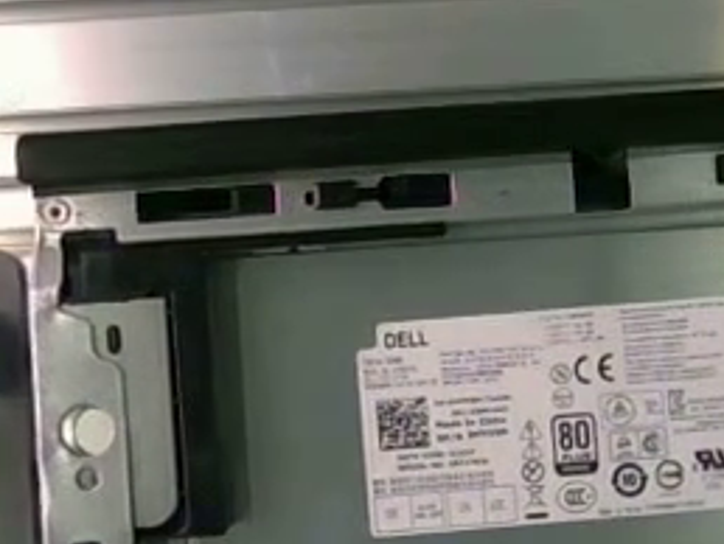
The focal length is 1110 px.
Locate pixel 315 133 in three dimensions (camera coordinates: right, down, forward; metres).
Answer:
(-0.009, -0.026, 0.210)

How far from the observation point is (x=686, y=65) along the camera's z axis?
0.38 meters

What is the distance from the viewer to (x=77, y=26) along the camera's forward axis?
14.95 inches

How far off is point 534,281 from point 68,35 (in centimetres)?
22.4

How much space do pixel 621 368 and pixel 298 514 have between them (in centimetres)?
7.0

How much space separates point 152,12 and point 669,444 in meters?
0.24

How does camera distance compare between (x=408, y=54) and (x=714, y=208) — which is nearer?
(x=714, y=208)

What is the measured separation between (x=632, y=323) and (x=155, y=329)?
9.4 cm

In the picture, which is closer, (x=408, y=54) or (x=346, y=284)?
(x=346, y=284)

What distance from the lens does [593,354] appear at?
0.22 m

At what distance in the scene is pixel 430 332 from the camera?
8.70 inches

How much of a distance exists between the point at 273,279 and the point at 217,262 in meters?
0.01

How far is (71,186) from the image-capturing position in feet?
0.69

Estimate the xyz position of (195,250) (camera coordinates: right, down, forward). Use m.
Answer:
(-0.032, -0.004, 0.213)

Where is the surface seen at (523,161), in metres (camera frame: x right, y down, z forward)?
(0.031, -0.021, 0.213)

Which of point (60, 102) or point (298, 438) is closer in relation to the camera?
point (298, 438)

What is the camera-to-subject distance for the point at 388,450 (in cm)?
22.0

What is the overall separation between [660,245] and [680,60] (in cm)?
18.2

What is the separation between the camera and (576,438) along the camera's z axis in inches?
8.72

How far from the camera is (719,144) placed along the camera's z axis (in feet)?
0.70

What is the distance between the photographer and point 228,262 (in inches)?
8.65
